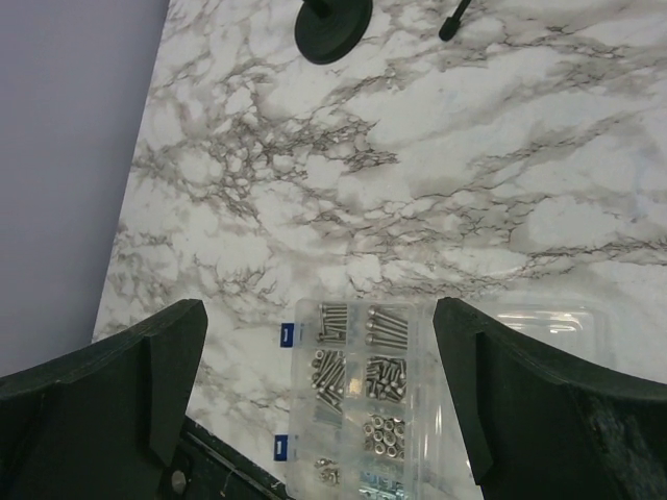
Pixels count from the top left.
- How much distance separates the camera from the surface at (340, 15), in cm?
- 48.3 cm
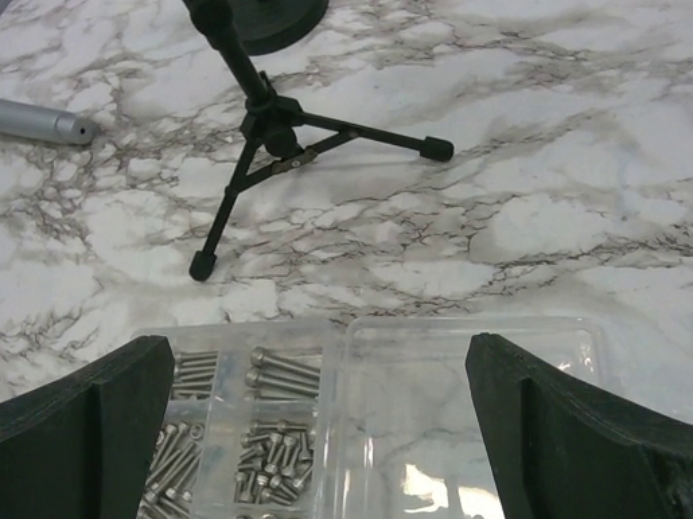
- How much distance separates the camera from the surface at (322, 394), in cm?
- 30.6 cm
